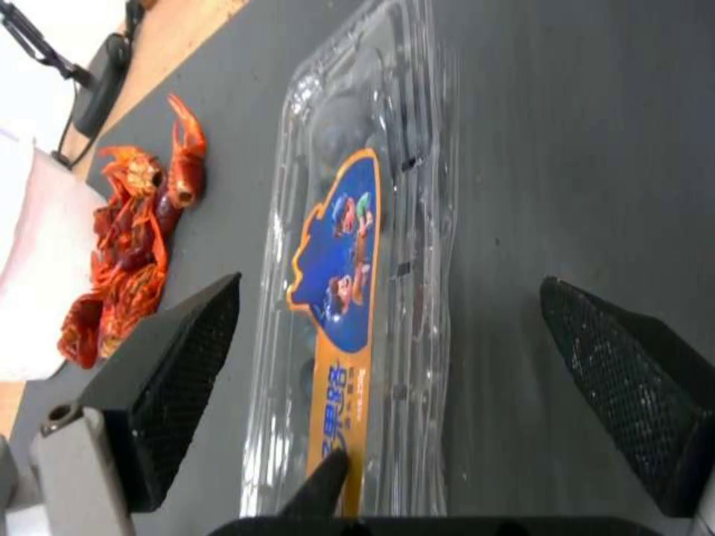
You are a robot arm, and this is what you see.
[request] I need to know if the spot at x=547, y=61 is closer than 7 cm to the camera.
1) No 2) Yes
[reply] 1) No
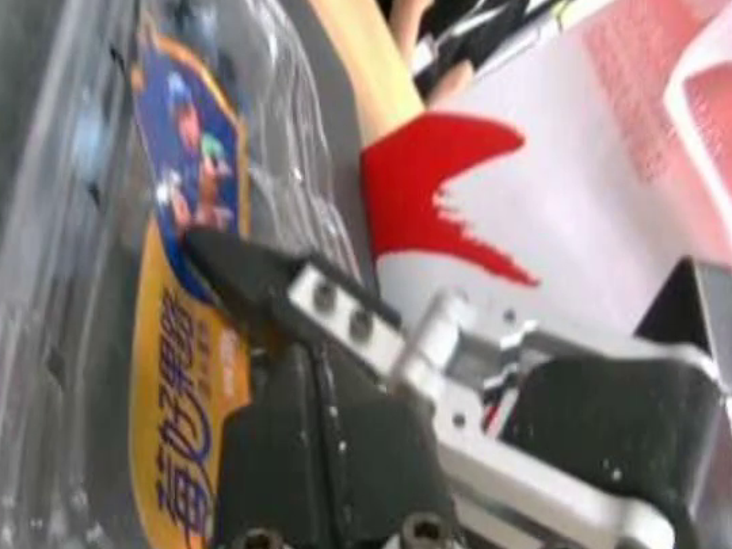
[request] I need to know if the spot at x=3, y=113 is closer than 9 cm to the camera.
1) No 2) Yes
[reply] 1) No
